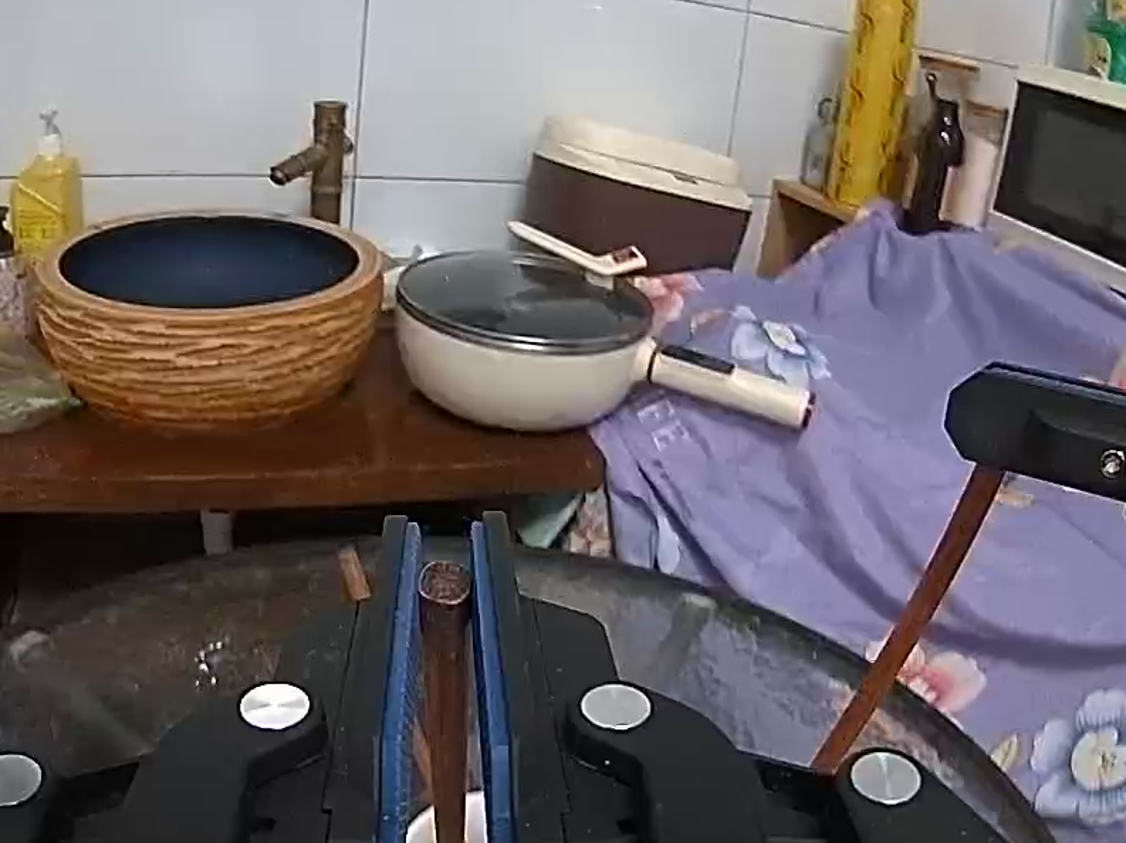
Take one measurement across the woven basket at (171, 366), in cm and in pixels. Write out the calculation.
Real size: about 35.0 cm
Edge pixels: (39, 321), (377, 327)
Size in the image = sqrt((377 - 39)^2 + (327 - 321)^2) = 338 px
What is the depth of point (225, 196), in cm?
116.4
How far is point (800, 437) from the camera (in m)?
0.857
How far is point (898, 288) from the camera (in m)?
1.063
